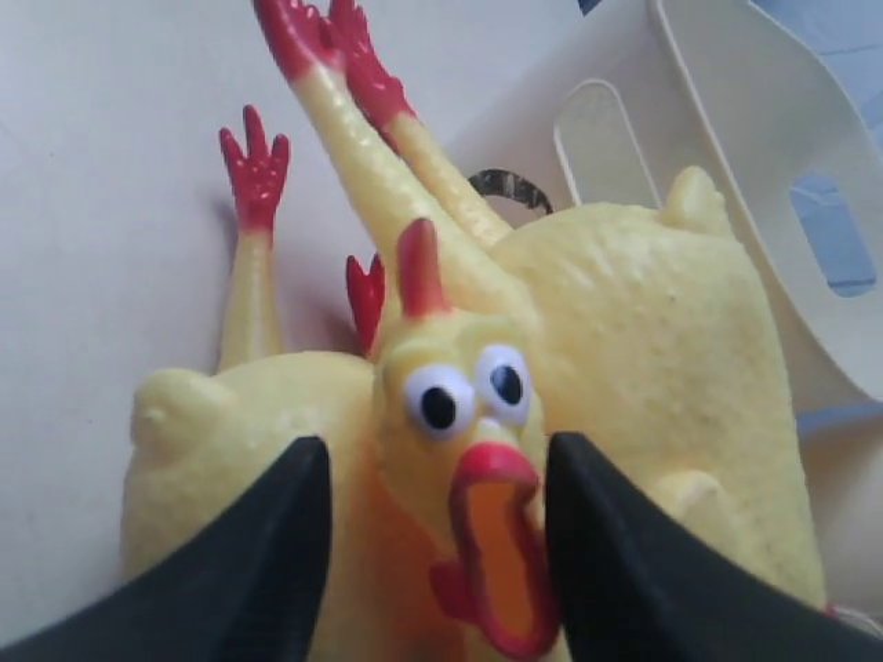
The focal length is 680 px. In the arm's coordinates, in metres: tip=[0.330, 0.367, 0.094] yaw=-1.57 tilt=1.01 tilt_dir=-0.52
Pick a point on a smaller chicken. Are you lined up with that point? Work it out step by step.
Smaller chicken: at (431, 430)
Where the gripper would land, going straight down: (436, 483)
Offset right in the picture ≈ -0.013 m
Offset up in the picture ≈ 0.003 m
Picture right, in the arm's axes = (cos(yaw), sin(yaw)) = (cos(-1.57), sin(-1.57)) = (0.001, -1.000)
Picture up, in the arm's axes = (-sin(yaw), cos(yaw)) = (1.000, 0.001)
Move = offset right × picture right + offset up × picture up = -0.013 × (0.001, -1.000) + 0.003 × (1.000, 0.001) = (0.003, 0.013) m
Target = tip + move = (0.330, 0.367) + (0.003, 0.013) = (0.333, 0.380) m
Length of the move = √(0.003² + 0.013²) = 0.013 m
Lined up (within 0.02 m)? 0.013 < 0.02, so yes
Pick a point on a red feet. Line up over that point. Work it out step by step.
Red feet: at (258, 173)
Where the gripper would land, going straight down: (436, 483)
Offset right in the picture ≈ -0.004 m
Offset up in the picture ≈ 0.120 m
Picture right, in the arm's axes = (cos(yaw), sin(yaw)) = (cos(-1.57), sin(-1.57)) = (0.001, -1.000)
Picture up, in the arm's axes = (-sin(yaw), cos(yaw)) = (1.000, 0.001)
Move = offset right × picture right + offset up × picture up = -0.004 × (0.001, -1.000) + 0.120 × (1.000, 0.001) = (0.120, 0.004) m
Target = tip + move = (0.330, 0.367) + (0.120, 0.004) = (0.450, 0.371) m
Length of the move = √(0.120² + 0.004²) = 0.120 m
Lined up already (within 0.02 m)? 0.120 ≥ 0.02, so no
